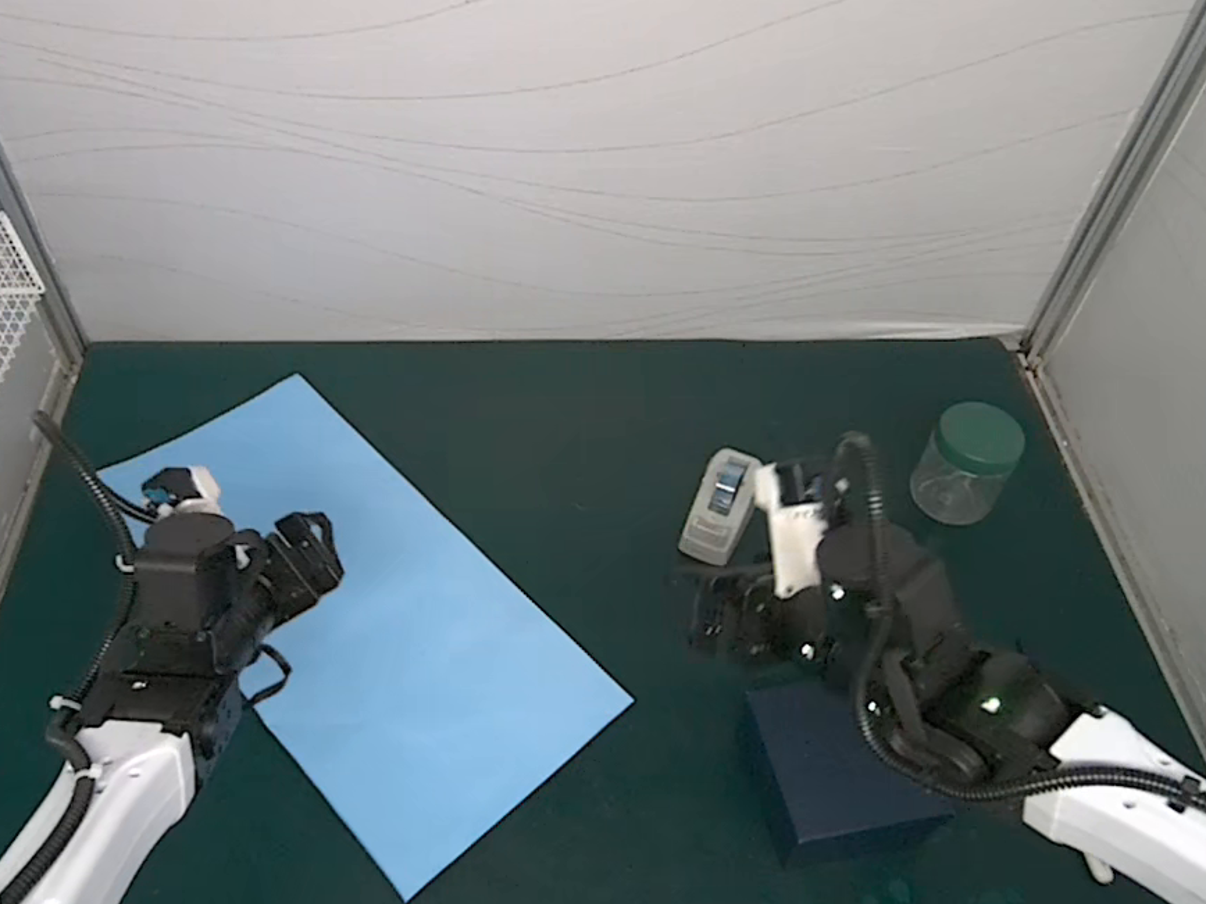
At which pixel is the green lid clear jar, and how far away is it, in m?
(960, 474), 1.028 m
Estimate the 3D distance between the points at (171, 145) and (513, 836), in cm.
76.1
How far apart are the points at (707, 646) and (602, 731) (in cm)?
24.9
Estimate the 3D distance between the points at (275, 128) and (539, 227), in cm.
30.5
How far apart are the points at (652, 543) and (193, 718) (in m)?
0.571
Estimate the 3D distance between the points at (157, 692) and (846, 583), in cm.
41.6
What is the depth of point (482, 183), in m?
1.113
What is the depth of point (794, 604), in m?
0.693
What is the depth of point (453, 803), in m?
0.880
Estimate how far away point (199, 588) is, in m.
0.639
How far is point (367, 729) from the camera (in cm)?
89.4
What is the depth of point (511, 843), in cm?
86.8
